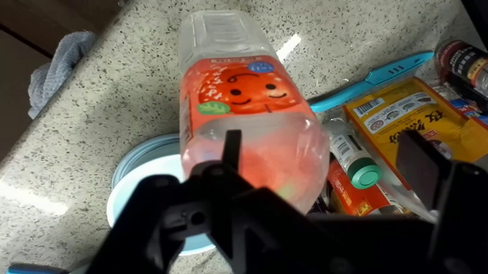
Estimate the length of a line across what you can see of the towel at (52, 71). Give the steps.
Actual size ≈ 14.1 cm
Opposite edges: (29, 102), (84, 31)
Apparent size = sqrt((84 - 29)^2 + (102 - 31)^2) = 90 px
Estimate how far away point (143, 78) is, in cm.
40.1
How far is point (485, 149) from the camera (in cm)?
36.5
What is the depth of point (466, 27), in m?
0.468
